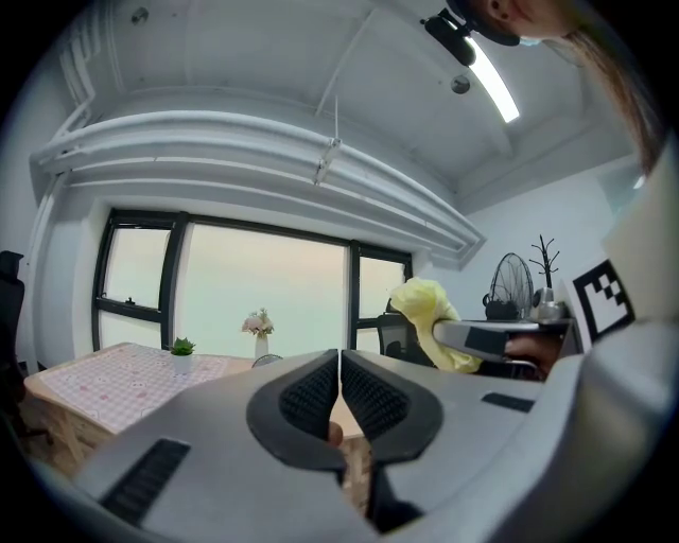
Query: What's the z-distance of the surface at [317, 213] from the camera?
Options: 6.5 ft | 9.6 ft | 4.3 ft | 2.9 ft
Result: 4.3 ft
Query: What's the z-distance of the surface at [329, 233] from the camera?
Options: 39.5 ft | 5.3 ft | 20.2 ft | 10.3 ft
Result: 5.3 ft
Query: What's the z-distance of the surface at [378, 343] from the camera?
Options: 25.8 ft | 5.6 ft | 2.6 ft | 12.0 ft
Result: 5.6 ft
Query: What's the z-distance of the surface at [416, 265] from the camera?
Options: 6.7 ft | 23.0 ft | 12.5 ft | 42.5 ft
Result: 6.7 ft
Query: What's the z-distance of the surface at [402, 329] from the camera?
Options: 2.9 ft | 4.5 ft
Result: 4.5 ft
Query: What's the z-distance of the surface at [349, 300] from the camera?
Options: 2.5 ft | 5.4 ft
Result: 5.4 ft
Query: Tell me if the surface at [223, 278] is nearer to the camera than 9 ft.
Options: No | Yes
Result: Yes
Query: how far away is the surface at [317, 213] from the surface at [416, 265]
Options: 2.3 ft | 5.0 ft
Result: 5.0 ft
